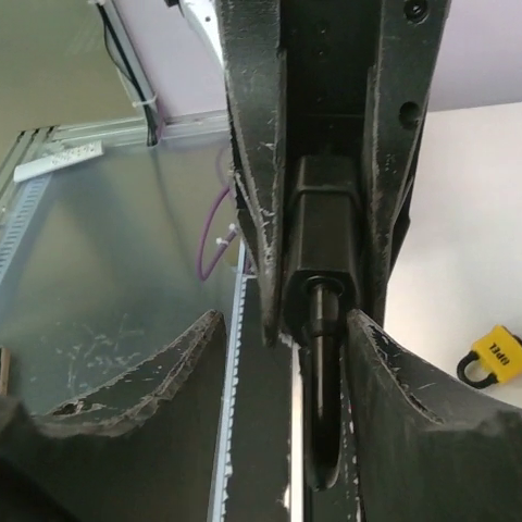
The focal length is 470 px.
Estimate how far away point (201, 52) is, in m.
0.702
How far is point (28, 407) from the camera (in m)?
0.497
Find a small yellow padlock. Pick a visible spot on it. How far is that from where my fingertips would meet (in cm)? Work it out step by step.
Where the fingertips would meet: at (283, 318), depth ≈ 14.9 cm
Small yellow padlock: at (500, 353), depth ≈ 43.1 cm
Forward = object depth − fingertip depth = 43.1 − 14.9 = 28.2 cm
Right of the fingertips ≈ 19.9 cm
Down from the fingertips ≈ 6.7 cm
Distance = √(forward² + right² + down²) = √(28.2² + 19.9² + 6.7²) = 35.2 cm
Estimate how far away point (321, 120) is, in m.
0.182
